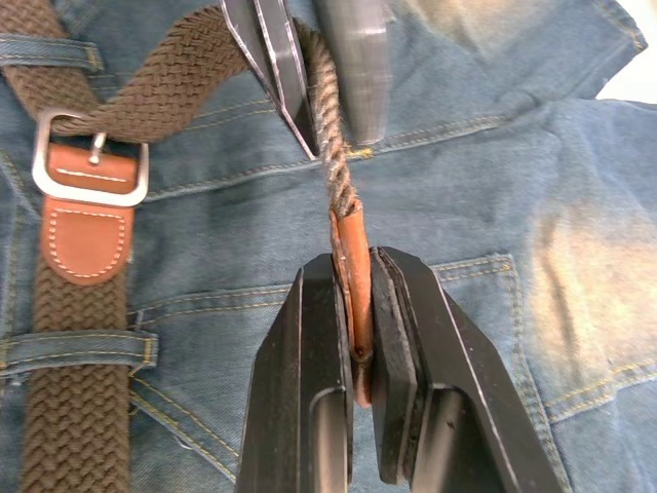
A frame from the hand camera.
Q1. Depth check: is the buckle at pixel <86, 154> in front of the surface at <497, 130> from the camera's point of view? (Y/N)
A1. Y

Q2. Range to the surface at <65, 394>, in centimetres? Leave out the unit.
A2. 13.8

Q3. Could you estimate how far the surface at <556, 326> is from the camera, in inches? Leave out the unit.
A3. 9.3

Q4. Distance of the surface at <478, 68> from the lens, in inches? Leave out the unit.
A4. 11.2

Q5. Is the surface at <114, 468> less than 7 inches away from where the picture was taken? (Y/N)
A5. Y

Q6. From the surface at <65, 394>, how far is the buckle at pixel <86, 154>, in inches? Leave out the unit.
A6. 3.7

